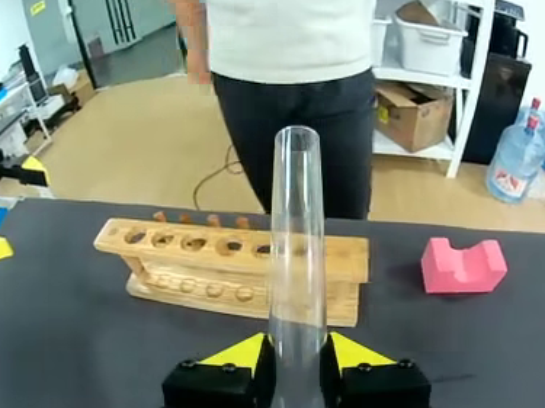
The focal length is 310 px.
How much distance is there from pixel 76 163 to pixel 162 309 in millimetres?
2387

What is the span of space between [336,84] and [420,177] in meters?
1.15

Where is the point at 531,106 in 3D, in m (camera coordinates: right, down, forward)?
(1.540, -0.641, 1.308)

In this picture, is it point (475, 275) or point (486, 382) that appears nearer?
point (486, 382)

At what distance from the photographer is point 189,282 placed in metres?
0.29

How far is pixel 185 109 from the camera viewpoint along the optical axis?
2444 mm

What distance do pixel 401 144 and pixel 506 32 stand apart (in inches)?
36.46

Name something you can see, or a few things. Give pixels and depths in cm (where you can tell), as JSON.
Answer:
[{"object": "wooden rack", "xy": [236, 270]}, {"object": "pink block", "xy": [465, 267], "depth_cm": 25.3}, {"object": "clear glass test tube", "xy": [295, 308]}]

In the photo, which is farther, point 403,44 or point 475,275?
point 403,44

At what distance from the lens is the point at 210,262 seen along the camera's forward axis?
0.22 meters

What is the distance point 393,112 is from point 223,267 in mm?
1405

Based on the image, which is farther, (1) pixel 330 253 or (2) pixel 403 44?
(2) pixel 403 44

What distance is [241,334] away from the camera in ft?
0.85

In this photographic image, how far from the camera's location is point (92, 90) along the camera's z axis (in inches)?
125.98

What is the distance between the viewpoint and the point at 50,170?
6.964 feet

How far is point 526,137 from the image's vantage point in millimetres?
1078

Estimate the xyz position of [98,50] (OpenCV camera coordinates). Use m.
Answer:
(-2.319, -2.022, 3.172)

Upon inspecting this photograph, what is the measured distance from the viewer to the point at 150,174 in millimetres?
1821
